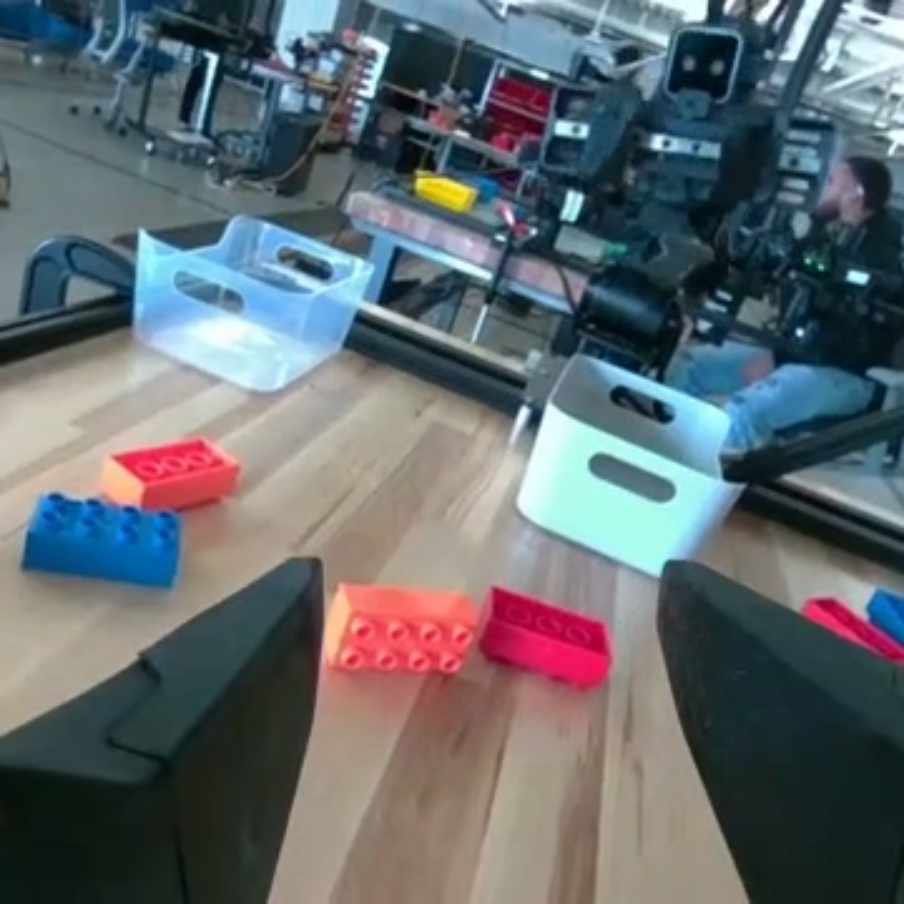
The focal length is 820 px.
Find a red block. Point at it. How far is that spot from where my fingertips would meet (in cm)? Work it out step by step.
Where the fingertips would meet: at (508, 602), depth ≈ 11.0 cm
Red block: at (546, 636), depth ≈ 40.1 cm
Forward = object depth − fingertip depth = 40.1 − 11.0 = 29.1 cm
Right of the fingertips ≈ 4.6 cm
Down from the fingertips ≈ 6.8 cm
Distance = √(forward² + right² + down²) = √(29.1² + 4.6² + 6.8²) = 30.2 cm
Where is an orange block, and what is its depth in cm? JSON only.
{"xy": [398, 631], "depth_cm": 36.1}
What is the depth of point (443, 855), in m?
0.281
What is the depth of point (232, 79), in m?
4.374
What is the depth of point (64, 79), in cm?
452.8
